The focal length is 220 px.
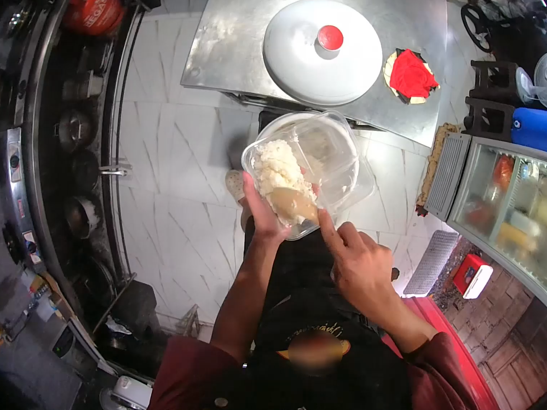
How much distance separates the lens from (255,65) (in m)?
0.411

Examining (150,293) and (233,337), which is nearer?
(233,337)

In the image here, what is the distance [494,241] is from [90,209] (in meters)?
2.367

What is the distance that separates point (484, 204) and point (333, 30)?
1252mm

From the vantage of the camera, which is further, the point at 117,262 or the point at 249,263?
the point at 117,262

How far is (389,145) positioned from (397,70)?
94.4 centimetres

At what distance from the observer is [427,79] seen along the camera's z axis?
0.384m

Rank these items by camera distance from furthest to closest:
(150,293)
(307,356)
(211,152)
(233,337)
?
(150,293)
(211,152)
(233,337)
(307,356)

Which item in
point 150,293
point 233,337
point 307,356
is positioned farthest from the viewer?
point 150,293

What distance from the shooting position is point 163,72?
1.059m

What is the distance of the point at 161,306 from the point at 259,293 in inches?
71.16

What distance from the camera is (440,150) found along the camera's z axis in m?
1.148

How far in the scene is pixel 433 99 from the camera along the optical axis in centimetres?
42.0

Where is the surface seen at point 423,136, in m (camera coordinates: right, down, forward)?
(0.392, -0.180, 0.463)

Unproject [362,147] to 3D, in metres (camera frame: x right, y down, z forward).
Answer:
(0.551, -0.353, 1.253)

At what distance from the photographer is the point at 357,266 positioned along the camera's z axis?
266mm

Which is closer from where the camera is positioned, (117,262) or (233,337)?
(233,337)

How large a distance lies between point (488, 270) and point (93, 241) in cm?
369.5

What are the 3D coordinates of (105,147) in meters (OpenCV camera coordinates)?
(-1.034, -0.330, 1.027)

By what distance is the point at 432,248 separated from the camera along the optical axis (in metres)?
1.461

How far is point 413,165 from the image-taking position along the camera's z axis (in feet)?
4.154

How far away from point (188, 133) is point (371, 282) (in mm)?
1265

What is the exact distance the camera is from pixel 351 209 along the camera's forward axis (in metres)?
1.375
